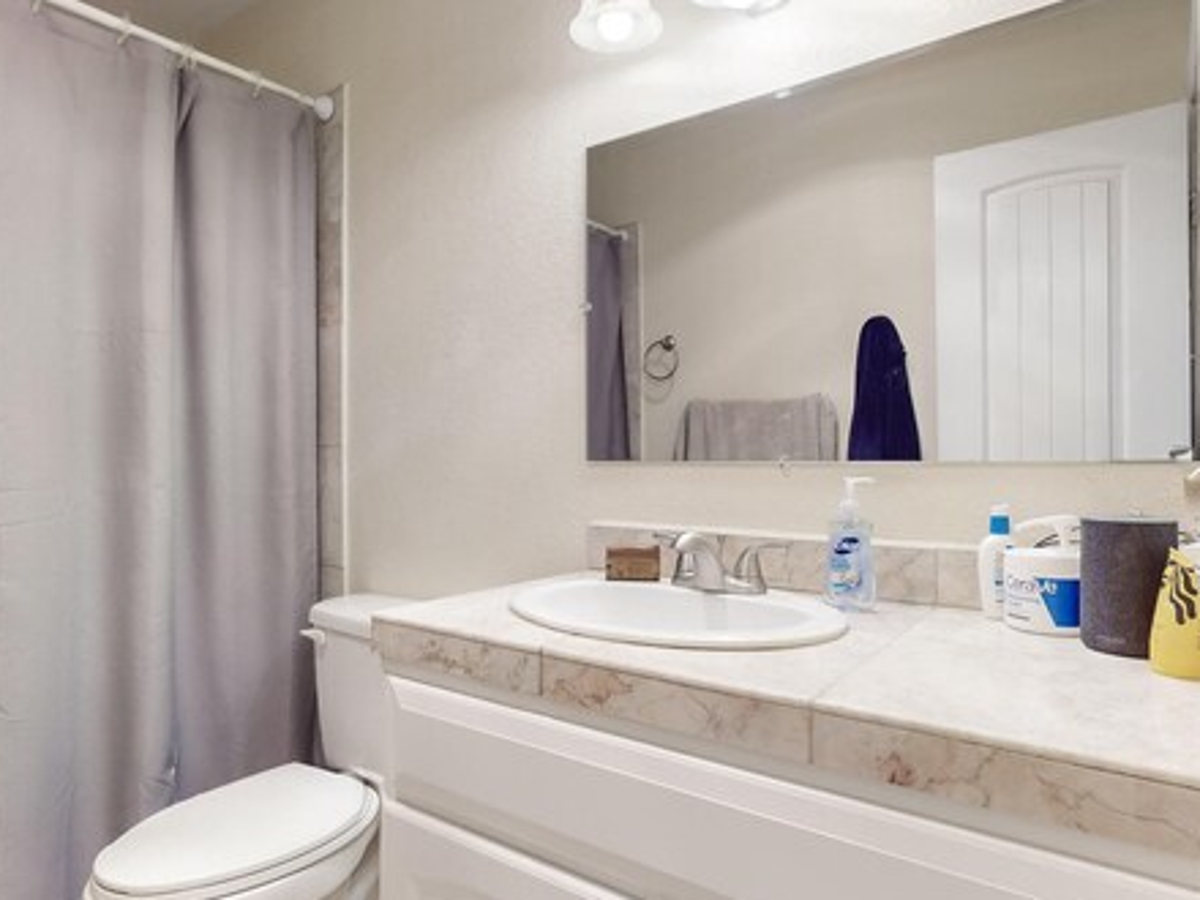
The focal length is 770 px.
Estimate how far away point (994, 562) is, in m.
1.006
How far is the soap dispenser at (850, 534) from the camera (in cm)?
109.4
